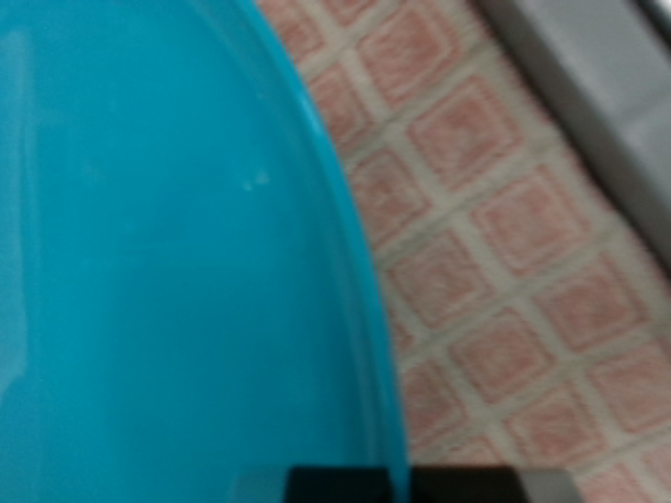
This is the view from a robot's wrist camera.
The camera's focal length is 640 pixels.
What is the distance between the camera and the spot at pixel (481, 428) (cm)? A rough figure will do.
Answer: About 15 centimeters
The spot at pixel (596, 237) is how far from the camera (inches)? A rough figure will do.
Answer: About 5 inches
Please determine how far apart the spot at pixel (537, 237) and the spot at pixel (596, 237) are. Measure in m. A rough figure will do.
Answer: About 0.01 meters
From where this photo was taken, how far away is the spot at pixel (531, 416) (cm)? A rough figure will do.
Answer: About 15 centimeters
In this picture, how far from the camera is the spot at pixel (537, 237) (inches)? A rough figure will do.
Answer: About 5 inches
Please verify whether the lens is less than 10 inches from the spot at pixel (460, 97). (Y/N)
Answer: Y
